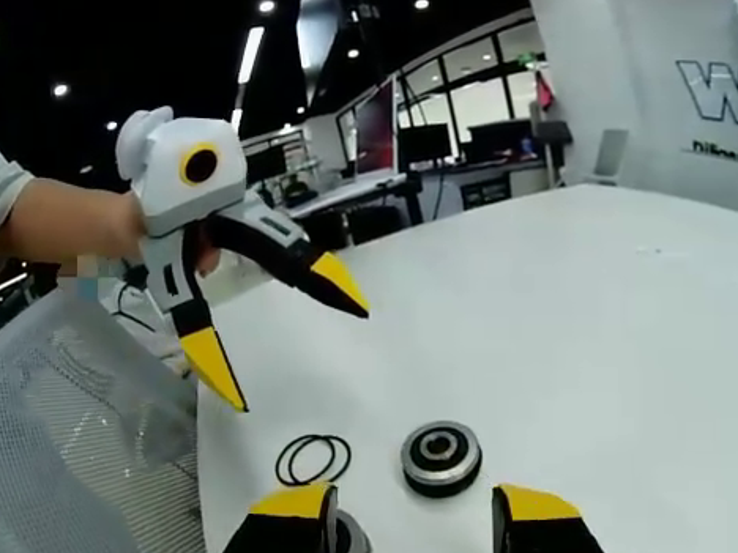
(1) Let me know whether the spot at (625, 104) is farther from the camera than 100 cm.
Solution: yes
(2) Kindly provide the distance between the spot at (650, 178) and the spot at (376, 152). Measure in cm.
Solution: ~178 cm
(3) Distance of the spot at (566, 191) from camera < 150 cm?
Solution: yes
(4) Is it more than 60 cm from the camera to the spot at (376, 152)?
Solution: yes
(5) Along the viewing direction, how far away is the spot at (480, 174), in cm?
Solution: ~205 cm
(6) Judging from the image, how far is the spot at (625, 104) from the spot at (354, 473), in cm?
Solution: ~238 cm
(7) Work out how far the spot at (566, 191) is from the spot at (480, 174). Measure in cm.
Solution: ~127 cm
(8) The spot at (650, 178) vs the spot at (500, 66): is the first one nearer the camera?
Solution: yes
